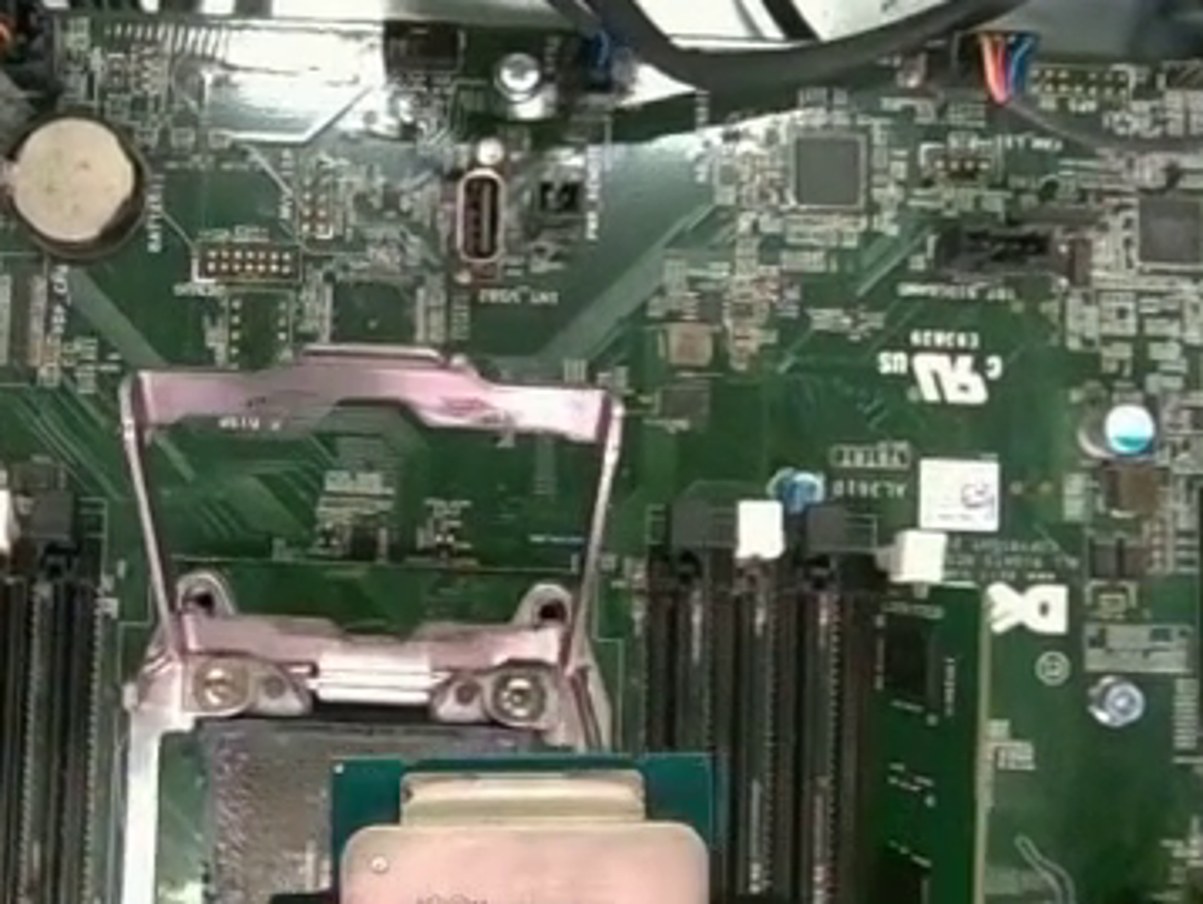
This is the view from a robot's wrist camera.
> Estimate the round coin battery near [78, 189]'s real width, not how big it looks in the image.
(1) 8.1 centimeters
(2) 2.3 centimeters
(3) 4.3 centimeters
2
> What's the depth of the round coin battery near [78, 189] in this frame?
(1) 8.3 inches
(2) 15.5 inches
1
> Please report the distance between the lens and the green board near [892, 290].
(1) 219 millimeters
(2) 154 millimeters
1
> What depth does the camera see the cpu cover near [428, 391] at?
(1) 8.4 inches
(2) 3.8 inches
1
